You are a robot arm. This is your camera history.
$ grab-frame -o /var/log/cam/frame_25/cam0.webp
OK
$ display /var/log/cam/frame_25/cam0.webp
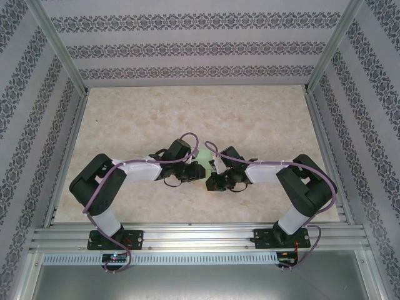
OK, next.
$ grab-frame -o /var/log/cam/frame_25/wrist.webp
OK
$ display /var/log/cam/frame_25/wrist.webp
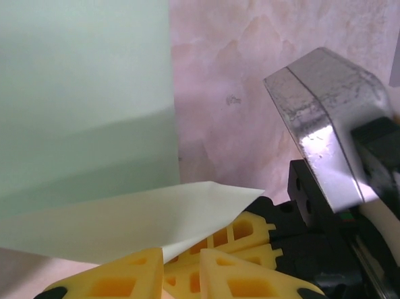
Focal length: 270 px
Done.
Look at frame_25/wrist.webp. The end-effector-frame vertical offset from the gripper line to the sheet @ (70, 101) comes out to 0.052 m up.
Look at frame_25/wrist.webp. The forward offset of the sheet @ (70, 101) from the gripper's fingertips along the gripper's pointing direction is 0.019 m.
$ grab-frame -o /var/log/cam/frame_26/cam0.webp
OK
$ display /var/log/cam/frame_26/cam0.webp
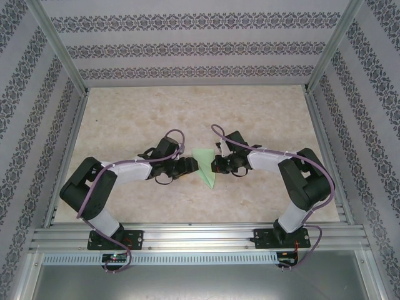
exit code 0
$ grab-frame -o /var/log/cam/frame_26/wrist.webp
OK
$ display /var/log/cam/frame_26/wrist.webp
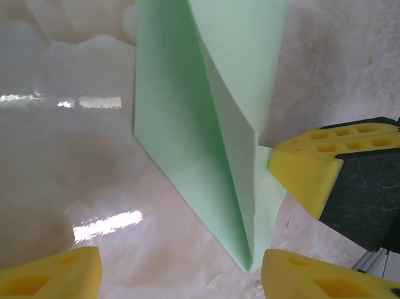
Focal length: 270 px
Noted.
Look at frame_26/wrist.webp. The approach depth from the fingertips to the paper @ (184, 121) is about 0.050 m.
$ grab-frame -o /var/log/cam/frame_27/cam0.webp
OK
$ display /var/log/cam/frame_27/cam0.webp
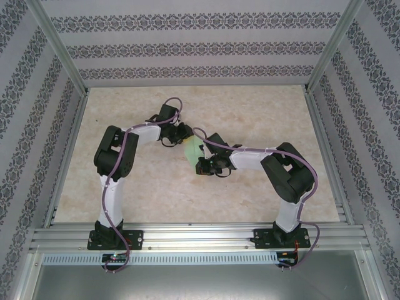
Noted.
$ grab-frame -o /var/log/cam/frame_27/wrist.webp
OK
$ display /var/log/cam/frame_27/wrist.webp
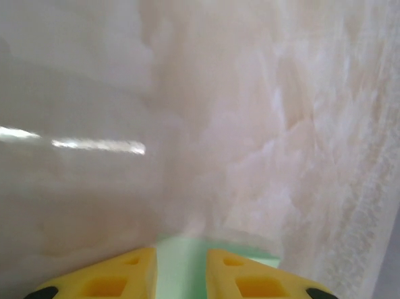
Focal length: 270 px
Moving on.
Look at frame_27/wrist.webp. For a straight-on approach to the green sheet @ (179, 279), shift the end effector 0.001 m left and 0.016 m down.
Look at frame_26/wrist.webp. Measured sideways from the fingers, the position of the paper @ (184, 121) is 0.001 m right.
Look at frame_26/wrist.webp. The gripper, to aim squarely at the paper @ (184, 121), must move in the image up.
